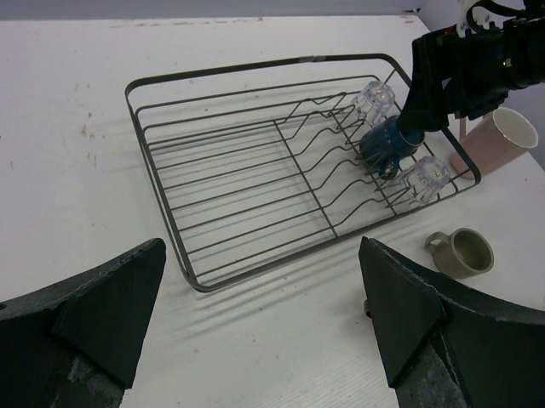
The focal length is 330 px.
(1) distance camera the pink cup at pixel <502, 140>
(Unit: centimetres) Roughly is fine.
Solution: That's 51 centimeters.
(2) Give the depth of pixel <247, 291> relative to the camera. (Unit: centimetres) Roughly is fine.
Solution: 40 centimeters.
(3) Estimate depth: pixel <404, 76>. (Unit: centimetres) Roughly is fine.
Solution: I'd estimate 51 centimeters.
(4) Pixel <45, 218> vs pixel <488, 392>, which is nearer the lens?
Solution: Pretty sure it's pixel <488, 392>.
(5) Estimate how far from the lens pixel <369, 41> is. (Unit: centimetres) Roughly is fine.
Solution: Around 73 centimeters.
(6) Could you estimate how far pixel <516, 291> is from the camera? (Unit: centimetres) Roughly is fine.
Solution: Its depth is about 51 centimeters.
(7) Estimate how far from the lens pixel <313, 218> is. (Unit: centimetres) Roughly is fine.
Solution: 48 centimeters or so.
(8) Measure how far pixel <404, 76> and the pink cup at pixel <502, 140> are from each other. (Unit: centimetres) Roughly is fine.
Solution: Around 18 centimeters, point to point.
